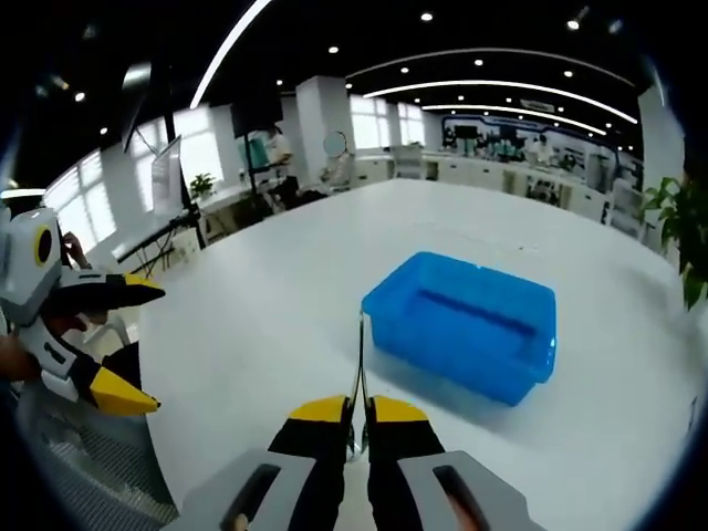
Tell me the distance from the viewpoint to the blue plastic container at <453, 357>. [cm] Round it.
It's 16cm away.
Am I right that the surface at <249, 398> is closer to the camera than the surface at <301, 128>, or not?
Yes
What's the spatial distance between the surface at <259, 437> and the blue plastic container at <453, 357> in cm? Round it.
The distance is about 17cm.
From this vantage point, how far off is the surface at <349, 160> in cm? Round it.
That's 206cm.
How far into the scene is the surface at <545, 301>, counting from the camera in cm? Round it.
Depth: 18cm.
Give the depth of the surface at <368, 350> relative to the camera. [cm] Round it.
The surface at <368, 350> sits about 22cm away.
